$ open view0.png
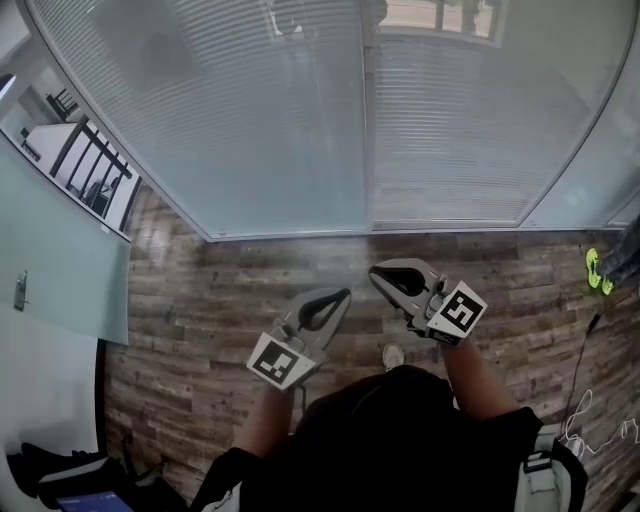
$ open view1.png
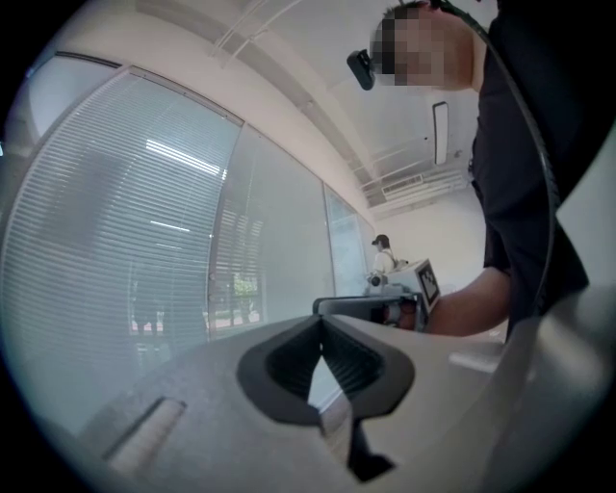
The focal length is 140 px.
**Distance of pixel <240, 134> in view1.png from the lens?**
77 cm, roughly.

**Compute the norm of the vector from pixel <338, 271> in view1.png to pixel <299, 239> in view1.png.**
Roughly 53 cm in a straight line.

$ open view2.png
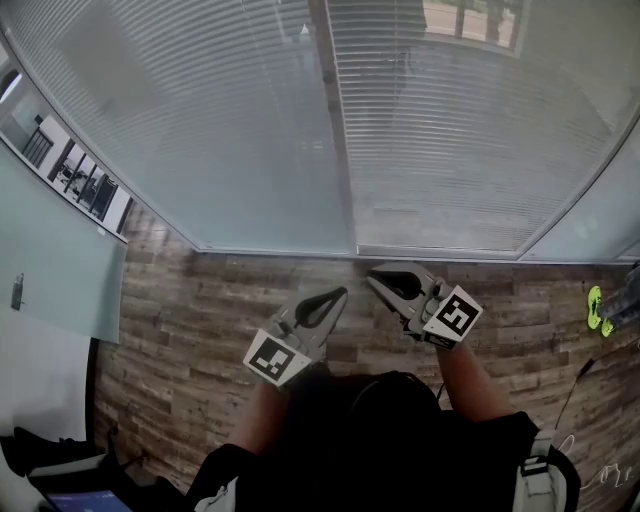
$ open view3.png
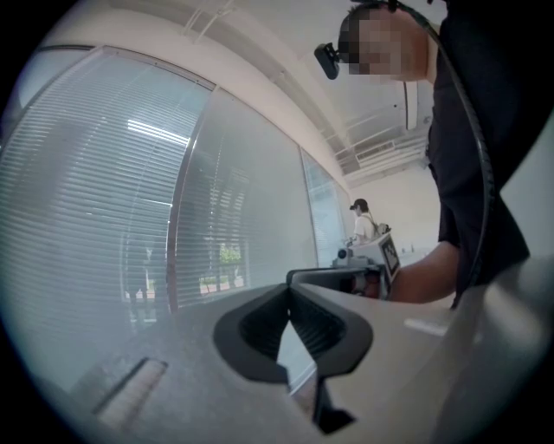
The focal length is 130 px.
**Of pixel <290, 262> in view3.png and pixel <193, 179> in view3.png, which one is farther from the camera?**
Pixel <290, 262> in view3.png.

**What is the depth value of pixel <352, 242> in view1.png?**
Looks like 174 cm.

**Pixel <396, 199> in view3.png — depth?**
Maybe 208 cm.

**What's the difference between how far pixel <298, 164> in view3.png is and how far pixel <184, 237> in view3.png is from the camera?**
73 cm.

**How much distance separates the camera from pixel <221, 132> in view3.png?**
The depth is 61 cm.

